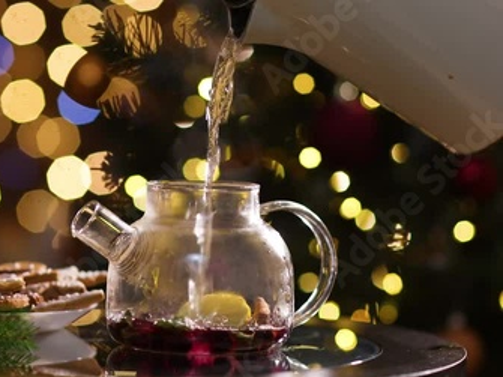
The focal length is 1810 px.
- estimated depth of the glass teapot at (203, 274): 135.1 centimetres
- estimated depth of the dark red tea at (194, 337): 133.5 centimetres
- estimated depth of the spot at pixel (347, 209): 177.5 centimetres
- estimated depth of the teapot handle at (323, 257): 142.4 centimetres
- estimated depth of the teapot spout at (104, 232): 139.0 centimetres
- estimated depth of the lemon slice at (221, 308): 134.0 centimetres
